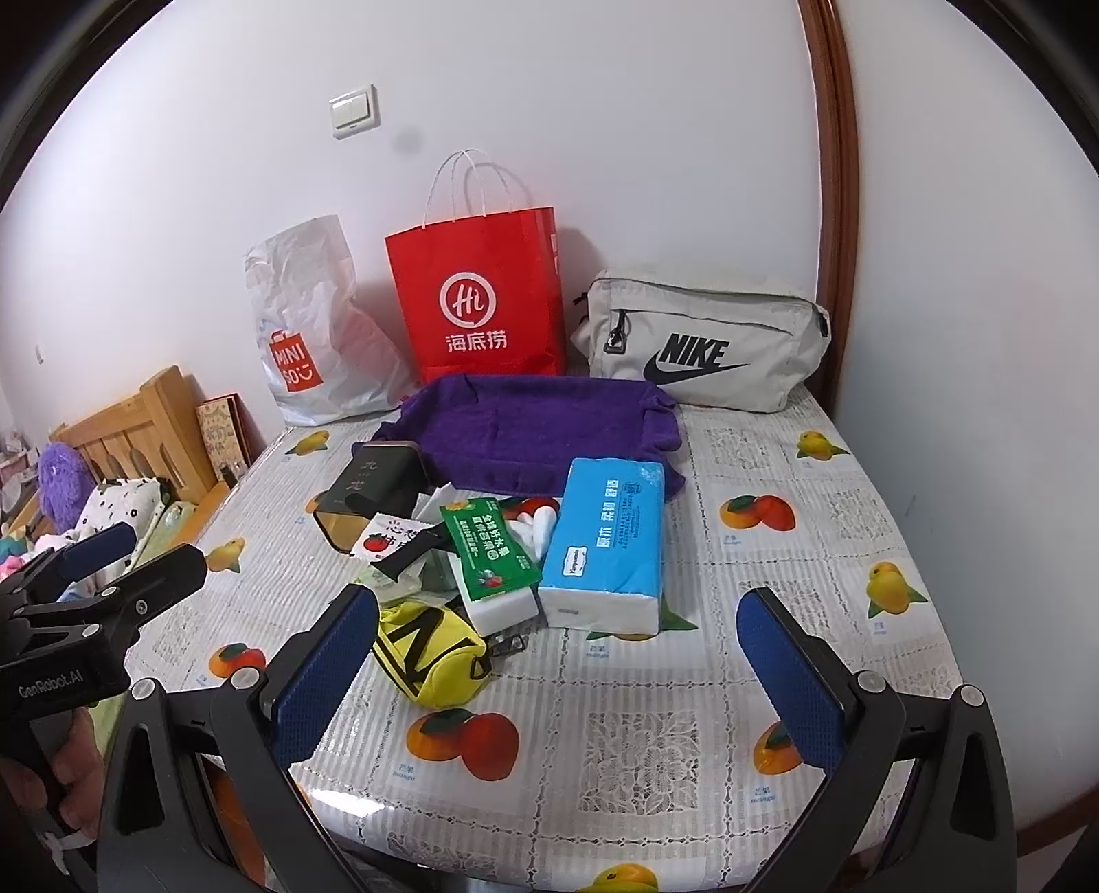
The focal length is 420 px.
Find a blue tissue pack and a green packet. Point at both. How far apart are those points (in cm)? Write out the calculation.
Blue tissue pack: pixel (601, 571), depth ≈ 29.5 cm
Green packet: pixel (498, 565), depth ≈ 31.1 cm
Offset in the image plane ≈ 7.6 cm
Depth offset = 31.1 - 29.5 = 1.6 cm
Distance = √(offset in the image plane² + depth offset²) = √(7.6² + 1.6²) = 7.8 cm
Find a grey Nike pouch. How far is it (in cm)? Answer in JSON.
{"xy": [730, 339], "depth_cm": 51.8}
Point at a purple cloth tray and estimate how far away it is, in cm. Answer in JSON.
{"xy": [509, 435], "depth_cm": 54.6}
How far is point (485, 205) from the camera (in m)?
0.583
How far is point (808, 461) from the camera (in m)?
0.456
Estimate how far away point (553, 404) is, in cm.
59.8
